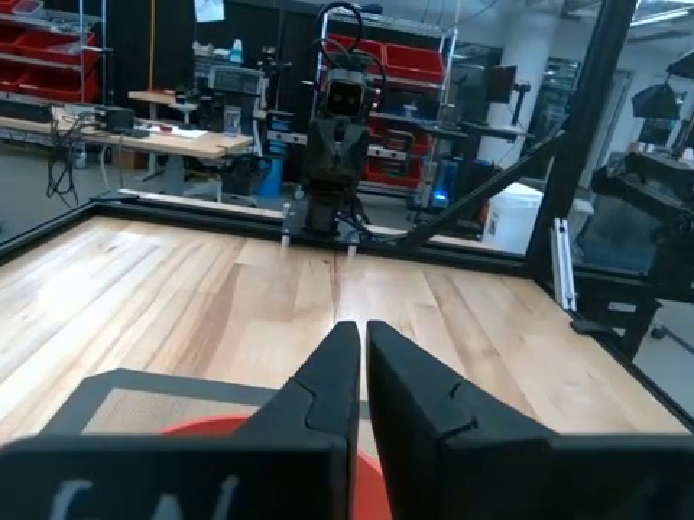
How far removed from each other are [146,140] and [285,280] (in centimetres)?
167.9

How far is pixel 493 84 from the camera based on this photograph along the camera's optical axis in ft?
13.108

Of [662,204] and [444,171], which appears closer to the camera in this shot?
[662,204]

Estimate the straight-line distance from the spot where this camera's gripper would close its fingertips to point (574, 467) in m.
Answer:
0.076

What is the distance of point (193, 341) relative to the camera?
44.3 cm

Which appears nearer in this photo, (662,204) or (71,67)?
(662,204)

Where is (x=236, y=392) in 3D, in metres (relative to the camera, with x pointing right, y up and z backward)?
(-0.092, -0.109, -0.382)

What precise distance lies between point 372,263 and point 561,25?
4.665 meters

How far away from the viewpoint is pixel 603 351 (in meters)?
0.579

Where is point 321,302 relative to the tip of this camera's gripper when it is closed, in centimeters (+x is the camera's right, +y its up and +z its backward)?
(-3.6, -3.2, -46.4)

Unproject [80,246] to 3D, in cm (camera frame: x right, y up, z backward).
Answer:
(-35.9, 1.9, -60.8)

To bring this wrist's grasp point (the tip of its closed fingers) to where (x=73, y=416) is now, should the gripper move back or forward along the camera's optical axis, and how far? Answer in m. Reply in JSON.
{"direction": "forward", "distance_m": 0.213}

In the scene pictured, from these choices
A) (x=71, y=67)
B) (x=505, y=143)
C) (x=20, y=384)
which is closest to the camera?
(x=20, y=384)

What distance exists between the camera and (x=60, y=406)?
1.080ft

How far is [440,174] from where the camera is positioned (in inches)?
173.48

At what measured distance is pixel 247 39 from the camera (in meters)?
4.373

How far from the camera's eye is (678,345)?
273.2 centimetres

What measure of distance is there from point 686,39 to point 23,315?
5.396 meters

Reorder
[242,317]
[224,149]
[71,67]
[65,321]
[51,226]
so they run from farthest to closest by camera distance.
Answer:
[71,67], [224,149], [51,226], [242,317], [65,321]

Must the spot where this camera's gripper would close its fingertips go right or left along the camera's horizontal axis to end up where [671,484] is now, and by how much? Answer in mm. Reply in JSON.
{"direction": "right", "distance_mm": 20}

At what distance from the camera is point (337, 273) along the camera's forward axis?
0.672m

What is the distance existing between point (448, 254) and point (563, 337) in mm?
240

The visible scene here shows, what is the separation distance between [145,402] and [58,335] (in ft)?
0.431

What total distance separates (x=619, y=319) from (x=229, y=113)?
272.6 centimetres

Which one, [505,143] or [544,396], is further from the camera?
[505,143]

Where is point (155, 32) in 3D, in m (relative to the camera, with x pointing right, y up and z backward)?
(-1.787, 2.122, -4.258)

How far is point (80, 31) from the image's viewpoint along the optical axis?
4.181 metres
